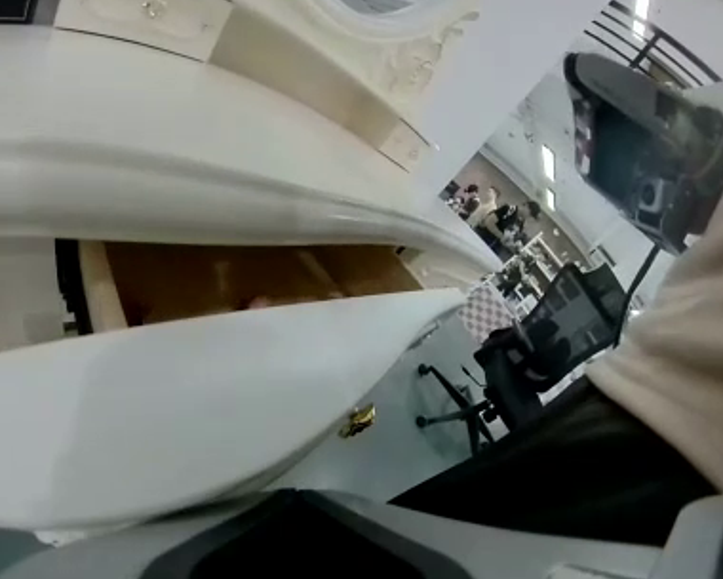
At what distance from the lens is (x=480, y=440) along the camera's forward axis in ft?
5.039

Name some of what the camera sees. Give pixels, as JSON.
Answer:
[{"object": "worktop", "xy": [67, 155]}, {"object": "drawer", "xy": [126, 412]}]

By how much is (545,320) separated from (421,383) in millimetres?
751

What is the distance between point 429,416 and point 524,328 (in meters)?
0.673

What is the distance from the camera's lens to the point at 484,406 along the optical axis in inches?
58.82

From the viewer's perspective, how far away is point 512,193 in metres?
5.026

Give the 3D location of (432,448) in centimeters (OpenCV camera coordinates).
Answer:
(39.5, 78.8, 133.4)

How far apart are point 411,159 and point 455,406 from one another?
1558mm

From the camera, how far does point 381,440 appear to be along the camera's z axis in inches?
45.50

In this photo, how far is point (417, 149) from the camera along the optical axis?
65.4 cm

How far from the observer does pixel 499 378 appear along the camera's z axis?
1.294m

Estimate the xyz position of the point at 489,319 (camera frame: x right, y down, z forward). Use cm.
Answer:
(142.2, 28.7, 315.6)

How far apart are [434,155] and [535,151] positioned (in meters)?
5.653

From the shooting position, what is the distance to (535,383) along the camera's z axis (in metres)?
1.483

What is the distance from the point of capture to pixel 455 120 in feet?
2.947
